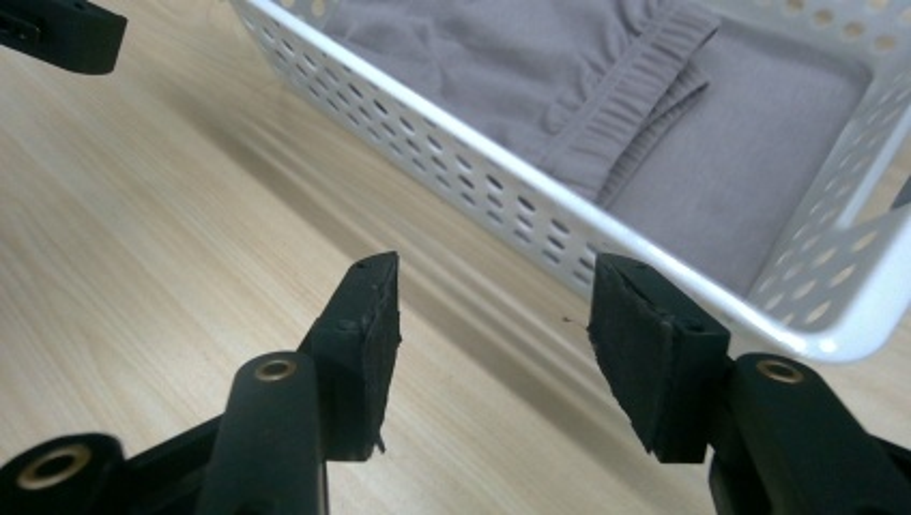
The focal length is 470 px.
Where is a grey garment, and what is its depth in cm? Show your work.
Location: (710, 198)
Endpoints: (687, 113), (809, 186)
Size in the image = √((809 − 687)² + (186 − 113)²) = 142 px
Real size ≈ 6.7 cm
Depth = focal length × real size ÷ size in the image = 470 × 6.7 ÷ 142 = 22.2 cm
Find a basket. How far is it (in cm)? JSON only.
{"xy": [823, 305], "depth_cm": 13.6}
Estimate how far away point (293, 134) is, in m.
0.258
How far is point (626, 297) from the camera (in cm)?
8.6
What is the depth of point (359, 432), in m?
0.075
